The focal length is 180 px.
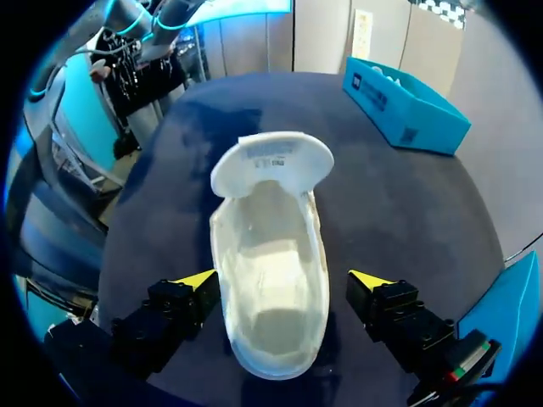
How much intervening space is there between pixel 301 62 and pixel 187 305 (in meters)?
2.002

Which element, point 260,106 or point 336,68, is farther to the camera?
point 336,68

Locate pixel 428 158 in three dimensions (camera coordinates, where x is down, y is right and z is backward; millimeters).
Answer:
(-129, 375, -339)

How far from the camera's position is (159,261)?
0.214 meters

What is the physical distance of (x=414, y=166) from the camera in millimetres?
319

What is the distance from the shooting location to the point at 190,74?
1343 millimetres

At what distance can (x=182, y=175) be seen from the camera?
30.0 centimetres

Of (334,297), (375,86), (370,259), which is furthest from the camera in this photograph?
(375,86)

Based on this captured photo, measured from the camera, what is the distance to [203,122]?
0.402m

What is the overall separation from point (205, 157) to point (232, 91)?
1.213 feet

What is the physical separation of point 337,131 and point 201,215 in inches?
13.18

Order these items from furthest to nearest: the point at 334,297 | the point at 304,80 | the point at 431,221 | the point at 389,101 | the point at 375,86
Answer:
the point at 304,80 → the point at 375,86 → the point at 389,101 → the point at 431,221 → the point at 334,297

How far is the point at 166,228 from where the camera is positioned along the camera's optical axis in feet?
0.797

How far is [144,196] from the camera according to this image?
0.907 ft

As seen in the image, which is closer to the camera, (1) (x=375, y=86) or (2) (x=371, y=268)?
(2) (x=371, y=268)

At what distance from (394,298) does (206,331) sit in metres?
0.215

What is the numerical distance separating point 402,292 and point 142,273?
0.313 meters

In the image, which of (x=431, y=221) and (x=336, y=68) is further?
(x=336, y=68)

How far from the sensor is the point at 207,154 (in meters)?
0.329

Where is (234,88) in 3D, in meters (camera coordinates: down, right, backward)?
(-0.443, -0.180, -0.533)

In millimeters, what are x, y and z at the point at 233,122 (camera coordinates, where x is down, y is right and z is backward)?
(-213, -123, -393)

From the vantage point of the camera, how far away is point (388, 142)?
0.358 metres

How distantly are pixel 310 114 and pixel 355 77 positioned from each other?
0.240 metres
